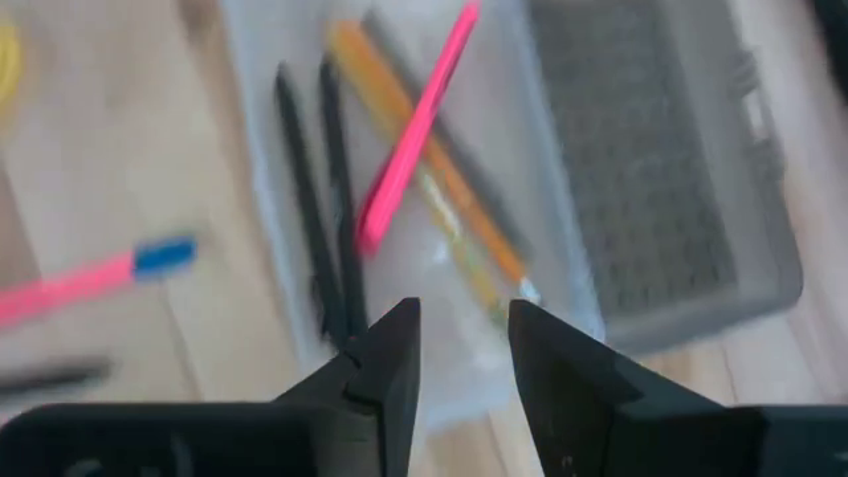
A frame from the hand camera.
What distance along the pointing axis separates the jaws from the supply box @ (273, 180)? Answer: Approximately 4.3 in
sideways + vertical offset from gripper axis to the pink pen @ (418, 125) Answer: 0.6 in to the left / 1.4 in up
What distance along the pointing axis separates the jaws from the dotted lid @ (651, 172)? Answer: Approximately 6.1 in
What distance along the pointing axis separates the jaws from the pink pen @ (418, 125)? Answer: Approximately 4.5 in
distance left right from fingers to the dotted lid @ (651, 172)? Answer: 4.8 in to the right
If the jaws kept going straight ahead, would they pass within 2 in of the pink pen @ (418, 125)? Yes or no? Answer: Yes
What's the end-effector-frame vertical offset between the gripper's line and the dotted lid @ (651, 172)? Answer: 0.2 in up
